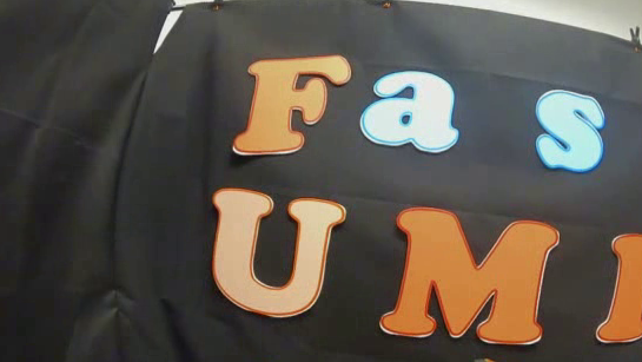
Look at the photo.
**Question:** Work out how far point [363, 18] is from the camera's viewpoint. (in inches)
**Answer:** About 41.0 in.

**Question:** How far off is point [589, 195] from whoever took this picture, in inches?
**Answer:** About 27.3 in.

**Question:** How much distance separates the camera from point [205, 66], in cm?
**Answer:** About 108.7 cm.

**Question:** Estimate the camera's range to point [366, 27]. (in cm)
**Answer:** About 102.2 cm.

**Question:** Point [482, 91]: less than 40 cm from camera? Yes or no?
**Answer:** No.

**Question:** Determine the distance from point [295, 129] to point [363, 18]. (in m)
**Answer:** About 0.463 m.

